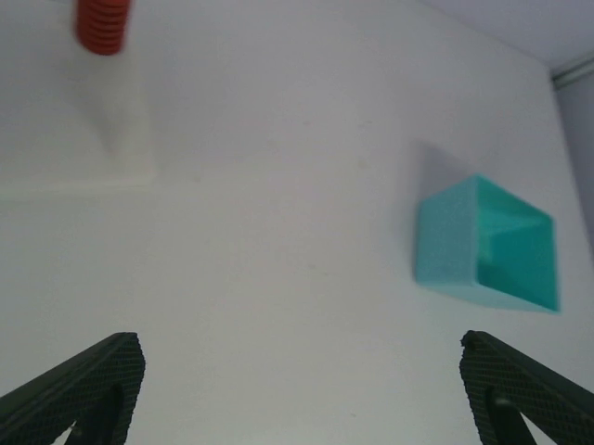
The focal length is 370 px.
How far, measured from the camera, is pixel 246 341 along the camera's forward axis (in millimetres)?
264

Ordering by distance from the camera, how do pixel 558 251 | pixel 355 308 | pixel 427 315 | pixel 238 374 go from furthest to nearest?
pixel 558 251
pixel 427 315
pixel 355 308
pixel 238 374

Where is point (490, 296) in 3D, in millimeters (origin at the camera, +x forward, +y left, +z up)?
(337, -182, -65)

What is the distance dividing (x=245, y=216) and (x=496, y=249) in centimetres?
31.2

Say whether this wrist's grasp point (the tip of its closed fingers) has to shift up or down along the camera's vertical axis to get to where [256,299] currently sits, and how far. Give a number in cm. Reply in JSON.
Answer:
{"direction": "down", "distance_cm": 2.1}

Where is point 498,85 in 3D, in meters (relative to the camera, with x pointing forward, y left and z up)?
(0.538, -0.303, 0.210)

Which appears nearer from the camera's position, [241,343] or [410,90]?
[241,343]

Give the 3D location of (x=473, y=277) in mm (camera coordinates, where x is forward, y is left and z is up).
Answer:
(303, -149, -43)

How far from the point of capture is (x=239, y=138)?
0.292 m

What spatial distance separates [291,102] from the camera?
327 millimetres

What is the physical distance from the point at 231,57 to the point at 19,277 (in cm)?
22.2

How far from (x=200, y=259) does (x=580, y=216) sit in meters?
0.648

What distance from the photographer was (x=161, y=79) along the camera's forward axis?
26.7 cm

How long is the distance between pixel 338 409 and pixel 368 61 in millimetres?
345

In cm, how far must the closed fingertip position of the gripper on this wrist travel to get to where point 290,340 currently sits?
19.5

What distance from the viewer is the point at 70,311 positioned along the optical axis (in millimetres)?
212

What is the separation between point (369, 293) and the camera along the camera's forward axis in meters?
0.333

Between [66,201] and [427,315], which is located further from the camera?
[427,315]

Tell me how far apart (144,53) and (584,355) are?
674mm

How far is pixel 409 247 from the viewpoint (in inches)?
14.66

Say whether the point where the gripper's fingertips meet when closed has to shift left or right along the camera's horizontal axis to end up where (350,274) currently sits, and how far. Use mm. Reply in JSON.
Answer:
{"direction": "right", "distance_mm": 48}

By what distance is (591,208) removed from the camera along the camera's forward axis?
24.52 inches

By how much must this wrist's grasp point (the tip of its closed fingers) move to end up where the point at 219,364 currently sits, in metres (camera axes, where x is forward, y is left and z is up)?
(0.156, 0.053, -0.062)

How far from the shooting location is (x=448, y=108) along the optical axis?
45.7cm

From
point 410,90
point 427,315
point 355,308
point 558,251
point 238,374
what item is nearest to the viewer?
point 238,374

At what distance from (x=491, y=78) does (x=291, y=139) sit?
15.22 inches
